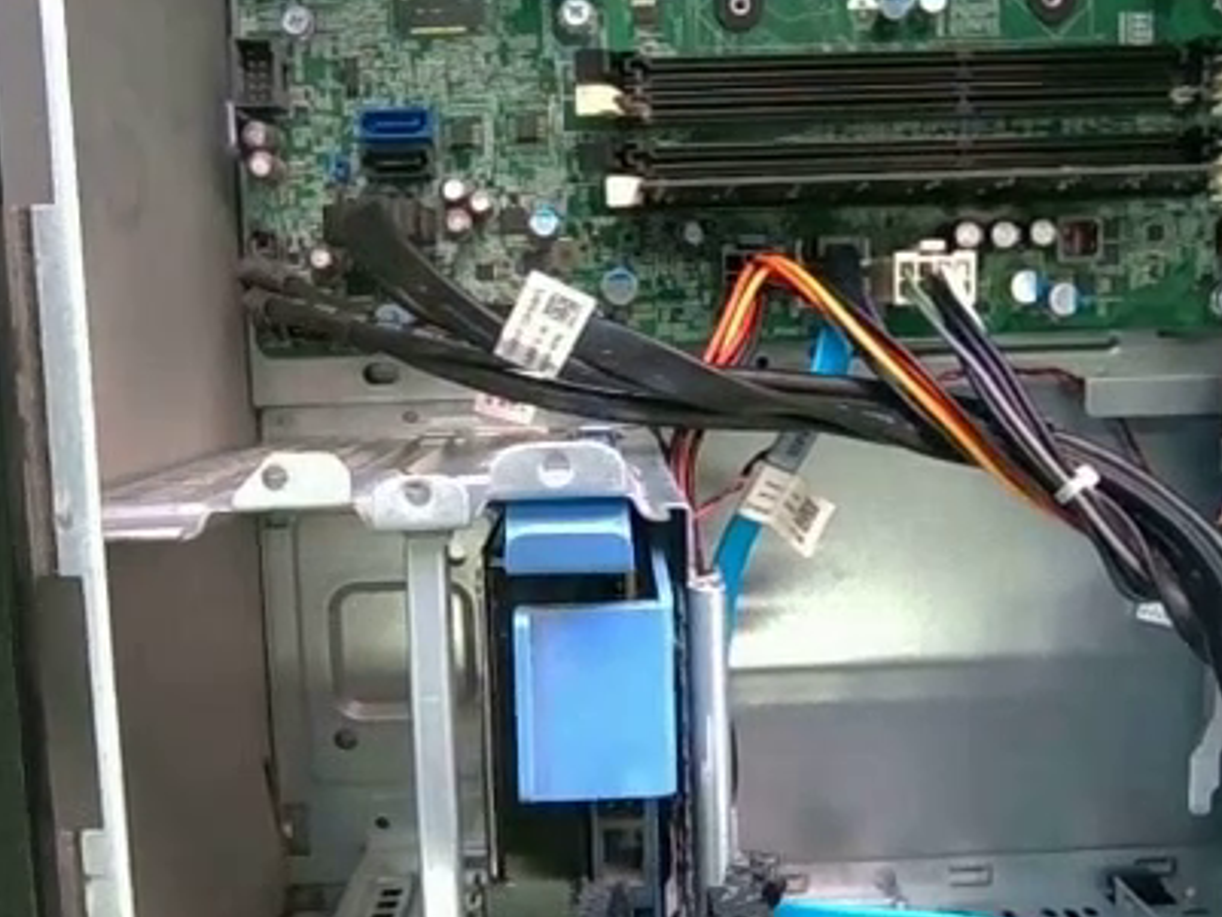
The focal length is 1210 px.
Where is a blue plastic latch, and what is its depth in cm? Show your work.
Position in the image: (592, 662)
Edge pixels: (517, 679), (675, 673)
Apparent size = √((675 - 517)² + (679 - 673)²) = 158 px
Actual size ≈ 2.1 cm
Depth = focal length × actual size / apparent size = 1210 × 2.1 / 158 = 16.1 cm
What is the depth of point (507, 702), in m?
0.16
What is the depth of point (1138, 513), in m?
0.24
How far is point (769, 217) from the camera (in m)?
0.29
